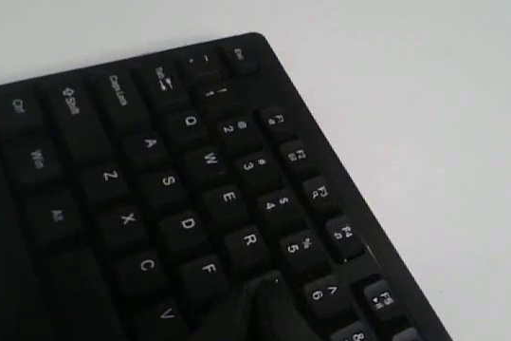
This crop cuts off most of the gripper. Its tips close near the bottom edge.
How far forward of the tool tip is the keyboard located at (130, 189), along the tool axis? 0.066 m
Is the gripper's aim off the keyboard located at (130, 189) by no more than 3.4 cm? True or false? False
